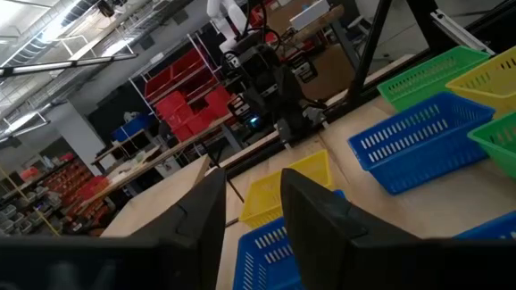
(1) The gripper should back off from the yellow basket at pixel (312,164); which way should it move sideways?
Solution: left
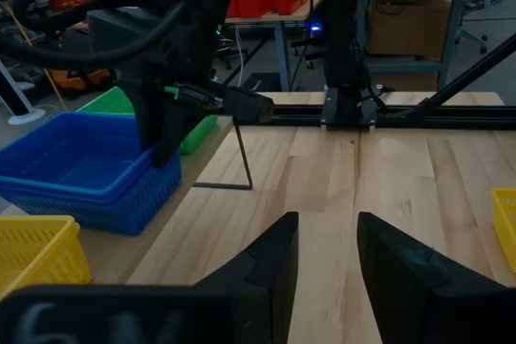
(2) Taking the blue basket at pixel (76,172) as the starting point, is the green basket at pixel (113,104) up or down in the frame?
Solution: up
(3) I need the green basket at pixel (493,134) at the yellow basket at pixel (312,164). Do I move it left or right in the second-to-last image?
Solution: left
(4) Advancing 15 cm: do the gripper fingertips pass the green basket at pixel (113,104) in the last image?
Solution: No
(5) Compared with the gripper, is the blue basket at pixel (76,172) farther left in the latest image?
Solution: Yes
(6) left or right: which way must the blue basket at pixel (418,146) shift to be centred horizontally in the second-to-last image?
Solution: left
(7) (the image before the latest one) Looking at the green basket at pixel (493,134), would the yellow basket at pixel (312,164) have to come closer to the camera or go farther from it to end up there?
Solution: closer
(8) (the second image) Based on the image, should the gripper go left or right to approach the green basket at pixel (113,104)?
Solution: left
